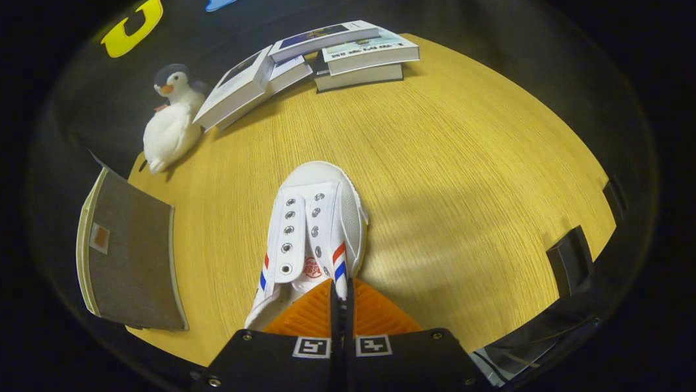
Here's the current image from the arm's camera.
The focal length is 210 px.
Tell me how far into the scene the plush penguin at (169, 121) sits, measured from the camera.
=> It's about 31.7 centimetres away.
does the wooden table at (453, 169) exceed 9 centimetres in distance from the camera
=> yes
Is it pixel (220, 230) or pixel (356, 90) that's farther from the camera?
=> Farther: pixel (356, 90)
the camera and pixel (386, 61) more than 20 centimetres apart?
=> yes
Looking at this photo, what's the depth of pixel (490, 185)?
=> Depth: 19.1 centimetres.
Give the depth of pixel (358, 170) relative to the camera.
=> Depth: 24.1 centimetres.
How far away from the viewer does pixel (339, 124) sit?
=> It's roughly 29.1 centimetres from the lens.
